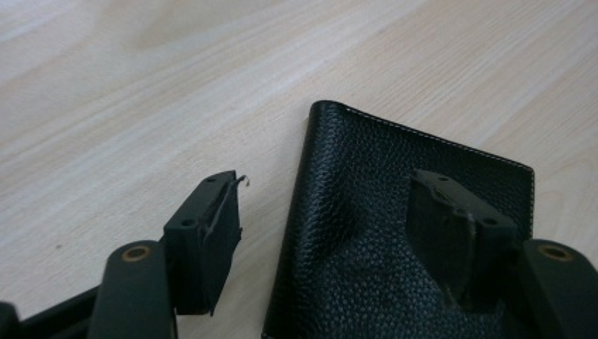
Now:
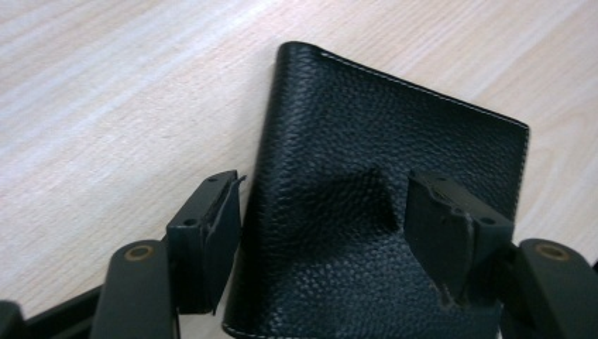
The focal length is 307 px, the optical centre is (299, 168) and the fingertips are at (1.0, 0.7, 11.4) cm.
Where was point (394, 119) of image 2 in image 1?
[408, 160]
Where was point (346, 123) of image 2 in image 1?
[367, 163]
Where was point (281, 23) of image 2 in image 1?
[313, 88]
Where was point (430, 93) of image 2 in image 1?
[439, 140]
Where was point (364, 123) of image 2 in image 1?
[383, 163]
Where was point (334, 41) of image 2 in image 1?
[356, 101]
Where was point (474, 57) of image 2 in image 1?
[476, 112]
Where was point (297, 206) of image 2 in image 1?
[328, 230]
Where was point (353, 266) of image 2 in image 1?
[378, 286]
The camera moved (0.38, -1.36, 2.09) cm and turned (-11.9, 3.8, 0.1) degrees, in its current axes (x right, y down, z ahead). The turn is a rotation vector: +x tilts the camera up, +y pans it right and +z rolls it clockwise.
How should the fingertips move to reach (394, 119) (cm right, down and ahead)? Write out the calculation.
In image 1: (408, 160)
Lens distortion: small
Corrected for the turn = (408, 160) rotated by (11.9, -3.8, -0.1) degrees = (388, 96)
Shift in y = 96 - 119 = -23 px
Pixels from centre = 96 - 168 = -72 px
Depth = (focal length × move down - pixels from centre × move ahead) / shift = (307 × (-1.36) - (-72) × 2.09) / (-23) = (-417.52 - (-150.48)) / (-23) = -267.04 / (-23) = 11.6 cm
Right of the camera = (x - centre x) × depth / focal length = (394 - 299) × 11.6 / 307 = 3.6 cm
Down from the camera = (y - centre y) × depth / focal length = (119 - 168) × 11.6 / 307 = -1.9 cm
Offset = (right, down, depth) - fingertips = (3.6, -1.9, 11.6) - (1.0, 0.7, 11.4) = (2.6, -2.6, 0.2) cm
If I closed now, would that point be between the fingertips? no
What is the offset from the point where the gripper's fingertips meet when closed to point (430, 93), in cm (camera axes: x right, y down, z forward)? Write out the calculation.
In image 1: (439, 140)
Lens distortion: small
Corrected for the turn = (439, 140) rotated by (11.9, -3.8, -0.1) degrees = (420, 75)
Shift in y = 75 - 93 = -18 px
Pixels from centre = 75 - 168 = -93 px
Depth = (focal length × move down - pixels from centre × move ahead) / shift = (307 × (-1.36) - (-93) × 2.09) / (-18) = (-417.52 - (-194.37)) / (-18) = -223.15 / (-18) = 12.4 cm
Right of the camera = (x - centre x) × depth / focal length = (430 - 299) × 12.4 / 307 = 5.3 cm
Down from the camera = (y - centre y) × depth / focal length = (93 - 168) × 12.4 / 307 = -3.0 cm
Offset = (right, down, depth) - fingertips = (5.3, -3.0, 12.4) - (1.0, 0.7, 11.4) = (4.3, -3.7, 1.0) cm
If I closed now, would that point be between the fingertips? no
